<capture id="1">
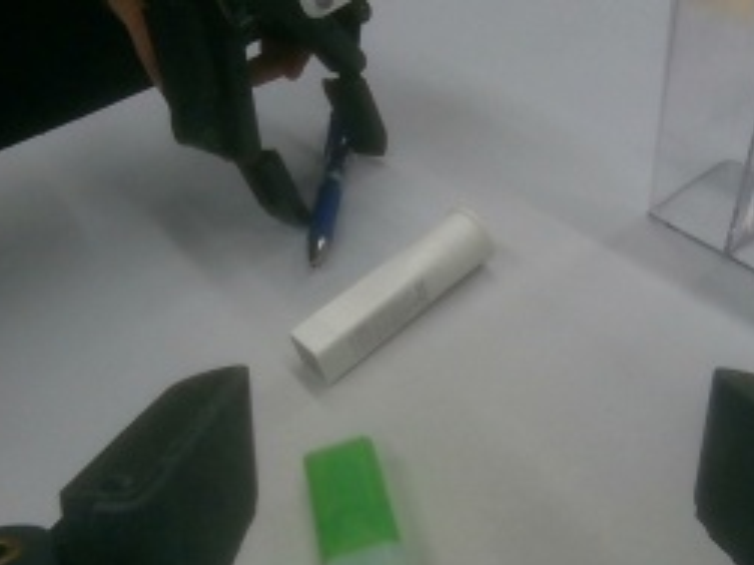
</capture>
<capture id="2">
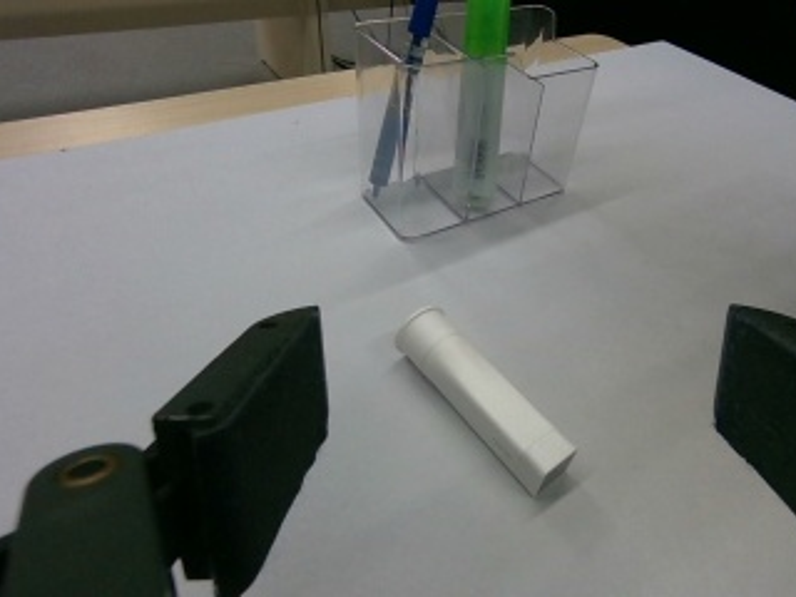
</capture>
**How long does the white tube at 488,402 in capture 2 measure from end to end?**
0.089 m

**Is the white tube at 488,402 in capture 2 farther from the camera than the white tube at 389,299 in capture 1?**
nope

